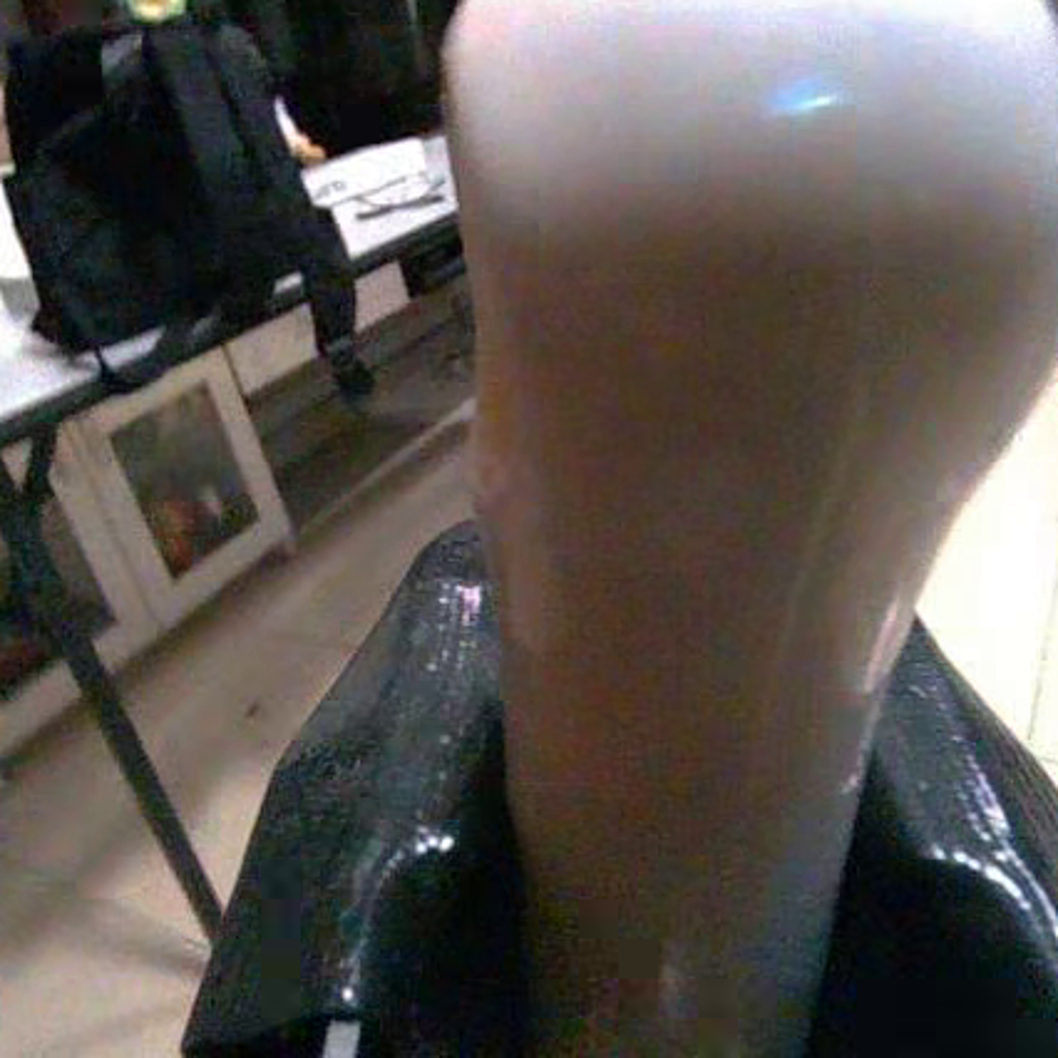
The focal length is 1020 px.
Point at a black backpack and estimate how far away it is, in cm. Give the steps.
Location: (160, 207)
Edges: (23, 241), (307, 197)
Apparent span = sqrt((307 - 23)**2 + (241 - 197)**2) = 287 px
True span ~ 25.2 cm
Distance = focal length * true span / apparent span = 1020 * 25.2 / 287 = 89.6 cm
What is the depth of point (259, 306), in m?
0.95
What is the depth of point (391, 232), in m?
1.17
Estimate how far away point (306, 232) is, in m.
0.93
